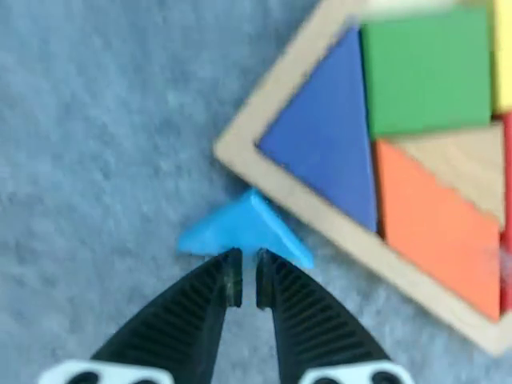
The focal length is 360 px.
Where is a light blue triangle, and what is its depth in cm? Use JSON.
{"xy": [244, 232], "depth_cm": 11.6}
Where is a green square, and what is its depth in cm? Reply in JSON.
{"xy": [424, 68], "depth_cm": 10.3}
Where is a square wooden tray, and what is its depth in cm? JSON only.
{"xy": [286, 81], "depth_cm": 10.5}
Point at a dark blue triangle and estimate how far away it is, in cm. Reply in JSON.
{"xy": [328, 135], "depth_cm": 10.7}
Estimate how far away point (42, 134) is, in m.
0.118
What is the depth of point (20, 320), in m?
0.134
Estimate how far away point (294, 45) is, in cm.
10.3
